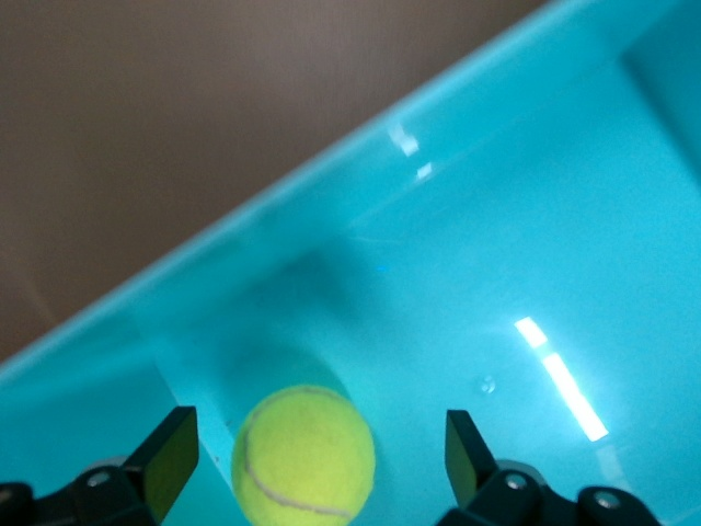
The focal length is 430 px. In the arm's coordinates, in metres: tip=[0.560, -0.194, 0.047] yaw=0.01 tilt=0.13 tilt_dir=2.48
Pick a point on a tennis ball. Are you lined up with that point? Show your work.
Tennis ball: at (302, 462)
Spot straight below the gripper: (336, 391)
Error right in the picture ~ -0.010 m
Error up in the picture ~ -0.020 m
Picture right, in the arm's axes = (cos(yaw), sin(yaw)) = (cos(0.01), sin(0.01)) = (1.000, 0.010)
Picture up, in the arm's axes = (-sin(yaw), cos(yaw)) = (-0.010, 1.000)
Move = error right * picture right + error up * picture up = -0.010 * (1.000, 0.010) + (-0.020) * (-0.010, 1.000) = (-0.010, -0.020) m
Goal = tip + move = (0.560, -0.194) + (-0.010, -0.020) = (0.550, -0.214) m
Distance to move = sqrt((-0.010)**2 + (-0.020)**2) = 0.022 m
Lined up (within 0.02 m)? 0.022 >= 0.02, so no
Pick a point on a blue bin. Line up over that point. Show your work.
Blue bin: at (487, 254)
Spot straight below the gripper: (336, 391)
Error right in the picture ~ 0.074 m
Error up in the picture ~ 0.061 m
Picture right, in the arm's axes = (cos(yaw), sin(yaw)) = (cos(0.01), sin(0.01)) = (1.000, 0.010)
Picture up, in the arm's axes = (-sin(yaw), cos(yaw)) = (-0.010, 1.000)
Move = error right * picture right + error up * picture up = 0.074 * (1.000, 0.010) + 0.061 * (-0.010, 1.000) = (0.073, 0.062) m
Goal = tip + move = (0.560, -0.194) + (0.073, 0.062) = (0.633, -0.132) m
Distance to move = sqrt(0.073**2 + 0.062**2) = 0.096 m
Lined up to begin with (within 0.02 m)? 0.096 >= 0.02, so no
